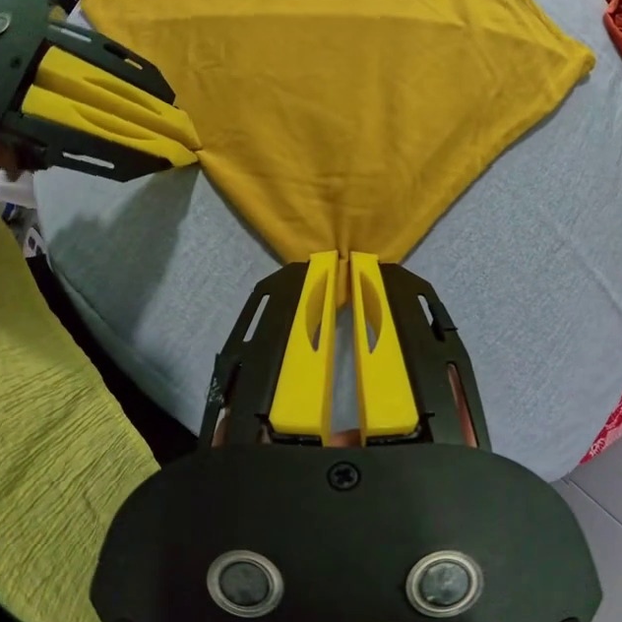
<question>Need depth of the spot at (415, 238) from the camera. [inches]</question>
<answer>Approximately 8.0 inches.</answer>
<question>Estimate the distance that separates the spot at (244, 83) and the spot at (222, 126). [inches]</question>
<answer>Approximately 1.9 inches.</answer>
<question>What's the z-distance of the spot at (305, 162) from the camera? [inches]</question>
<answer>Approximately 8.0 inches.</answer>
